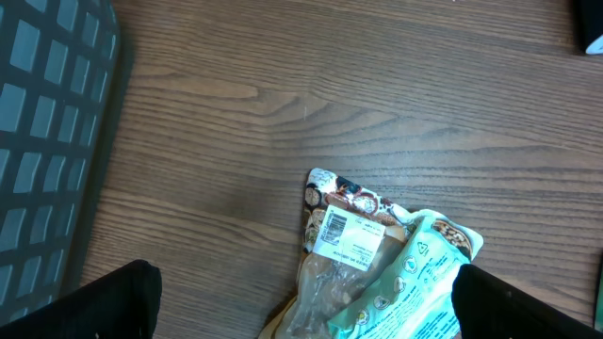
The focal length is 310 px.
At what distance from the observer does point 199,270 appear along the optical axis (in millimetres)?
278

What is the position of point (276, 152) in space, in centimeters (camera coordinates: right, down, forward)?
(-2.5, -1.7, 28.2)

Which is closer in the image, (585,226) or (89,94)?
(89,94)

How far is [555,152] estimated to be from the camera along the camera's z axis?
0.270 m

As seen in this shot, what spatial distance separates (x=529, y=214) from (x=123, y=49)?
407 mm

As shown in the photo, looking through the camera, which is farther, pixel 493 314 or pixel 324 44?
pixel 324 44

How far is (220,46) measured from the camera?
0.956 ft

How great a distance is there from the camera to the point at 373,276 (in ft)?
0.789

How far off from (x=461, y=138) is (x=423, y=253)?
0.370 ft

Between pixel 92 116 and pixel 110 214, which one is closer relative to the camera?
pixel 92 116

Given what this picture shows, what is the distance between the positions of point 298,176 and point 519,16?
0.831 feet

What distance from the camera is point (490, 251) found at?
26.7 cm

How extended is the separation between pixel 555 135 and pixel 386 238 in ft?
0.601

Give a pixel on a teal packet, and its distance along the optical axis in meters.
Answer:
(405,282), 0.224 meters

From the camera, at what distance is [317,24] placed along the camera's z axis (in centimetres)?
28.9

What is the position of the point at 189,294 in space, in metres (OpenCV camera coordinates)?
(-0.103, 0.113, 0.277)

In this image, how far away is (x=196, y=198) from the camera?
0.283 metres

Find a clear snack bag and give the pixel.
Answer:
(344, 234)

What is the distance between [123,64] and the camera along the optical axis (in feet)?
0.961
